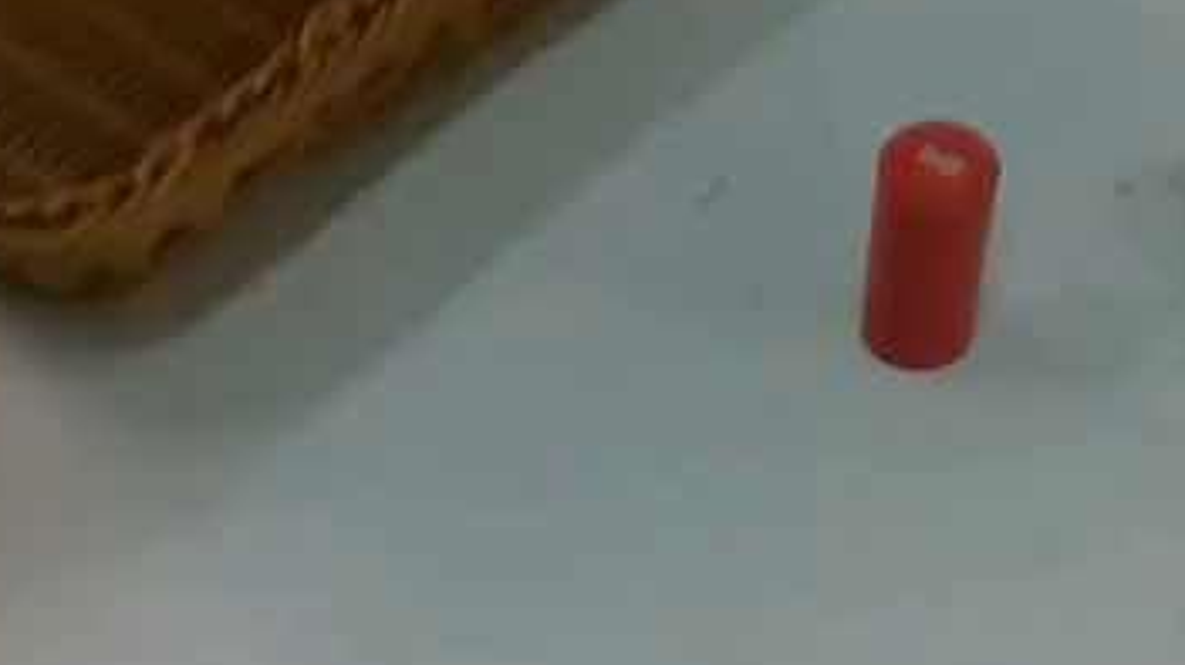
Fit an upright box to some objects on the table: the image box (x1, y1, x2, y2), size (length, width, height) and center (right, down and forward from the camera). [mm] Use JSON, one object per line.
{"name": "red cylinder", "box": [861, 122, 999, 371], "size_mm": [28, 27, 60], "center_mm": [81, -17, 500]}

